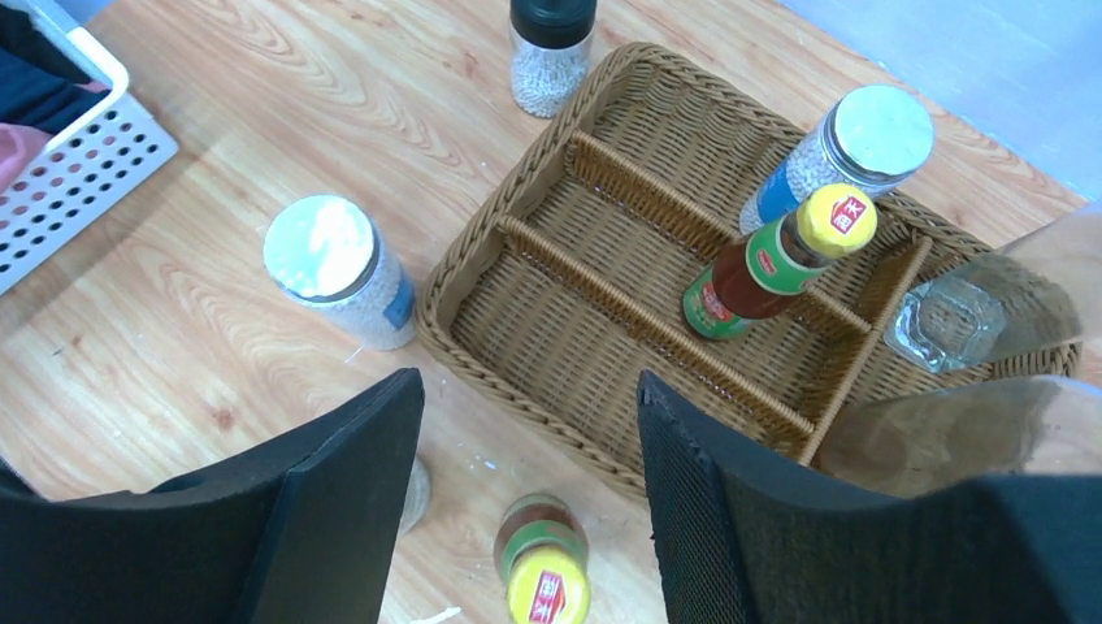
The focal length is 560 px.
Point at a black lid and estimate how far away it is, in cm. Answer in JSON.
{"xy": [552, 25], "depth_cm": 38.1}
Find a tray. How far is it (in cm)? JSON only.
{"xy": [549, 306], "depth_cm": 42.9}
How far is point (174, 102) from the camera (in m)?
0.472
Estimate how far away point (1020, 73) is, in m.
0.440
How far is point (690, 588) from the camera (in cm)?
8.8
